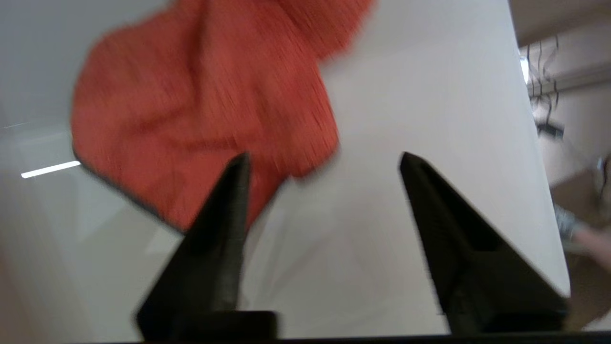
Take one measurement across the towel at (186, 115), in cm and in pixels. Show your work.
True size ≈ 13.4 cm
Edges: (71, 115), (333, 115)
Size in the image = 333 - 71 = 262 px
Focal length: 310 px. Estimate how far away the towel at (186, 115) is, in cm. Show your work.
Depth = focal length × true size / size in the image = 310 × 13.4 / 262 = 15.9 cm
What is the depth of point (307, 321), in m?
0.208
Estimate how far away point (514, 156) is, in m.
0.249
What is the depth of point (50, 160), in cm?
16.0
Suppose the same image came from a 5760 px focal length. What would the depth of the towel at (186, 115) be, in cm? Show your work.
Depth = focal length × true size / size in the image = 5760 × 13.4 / 262 = 294.6 cm
